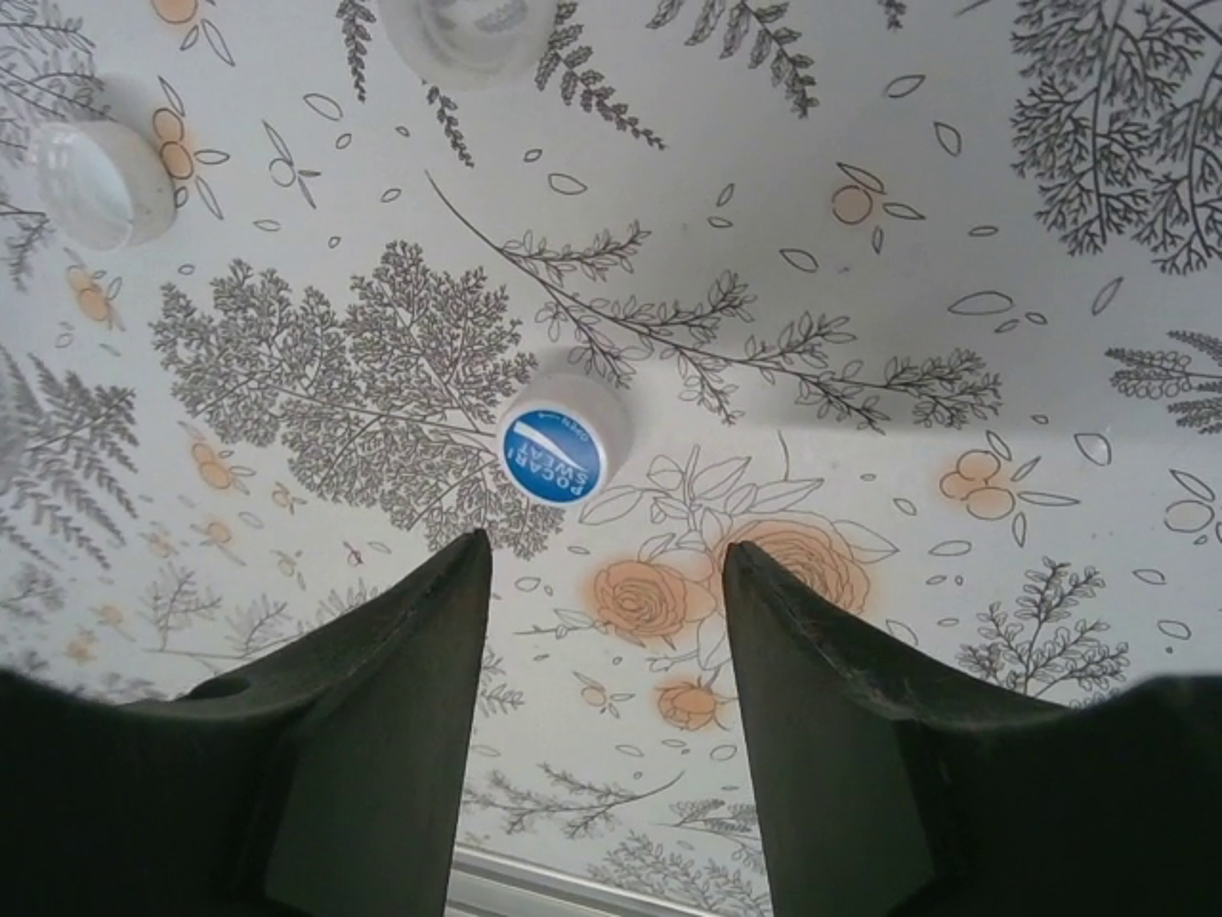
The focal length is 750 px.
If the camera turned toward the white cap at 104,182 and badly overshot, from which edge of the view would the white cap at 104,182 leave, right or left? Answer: Right.
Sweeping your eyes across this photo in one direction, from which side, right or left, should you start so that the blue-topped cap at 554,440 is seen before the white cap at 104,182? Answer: Right.
